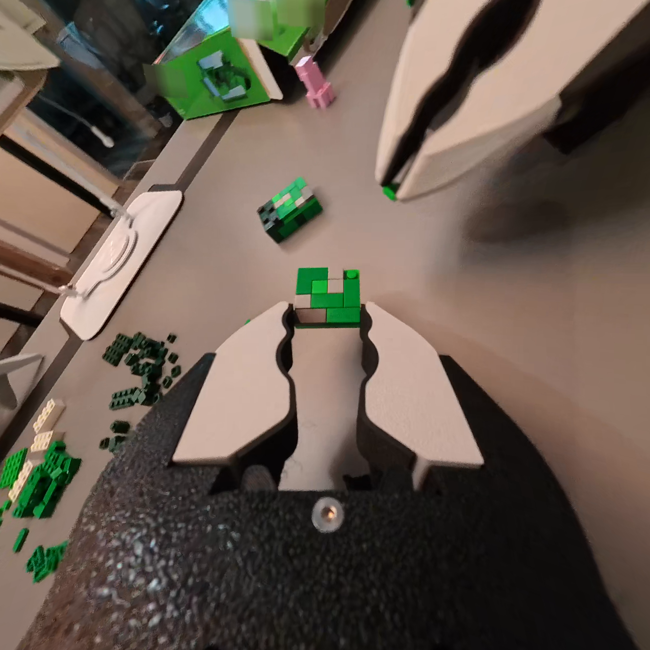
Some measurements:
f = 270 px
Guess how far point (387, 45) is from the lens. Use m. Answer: 0.274 metres.
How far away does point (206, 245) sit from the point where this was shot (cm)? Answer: 29.1 centimetres.
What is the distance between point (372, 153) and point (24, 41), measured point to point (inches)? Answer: 14.3 inches.
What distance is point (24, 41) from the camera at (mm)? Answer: 266 millimetres.
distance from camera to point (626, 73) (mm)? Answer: 94 millimetres.
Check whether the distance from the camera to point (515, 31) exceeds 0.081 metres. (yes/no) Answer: Yes.
